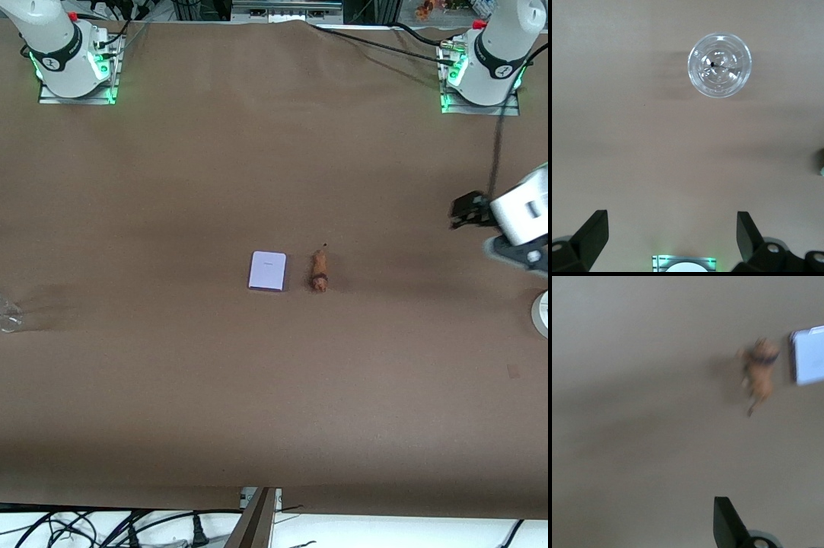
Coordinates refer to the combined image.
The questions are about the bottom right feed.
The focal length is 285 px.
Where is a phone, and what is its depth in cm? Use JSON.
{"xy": [814, 354], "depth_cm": 46.1}
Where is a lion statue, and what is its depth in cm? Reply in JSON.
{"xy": [759, 373], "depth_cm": 46.5}
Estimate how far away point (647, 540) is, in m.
0.49
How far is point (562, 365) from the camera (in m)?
0.41
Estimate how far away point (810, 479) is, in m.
0.53
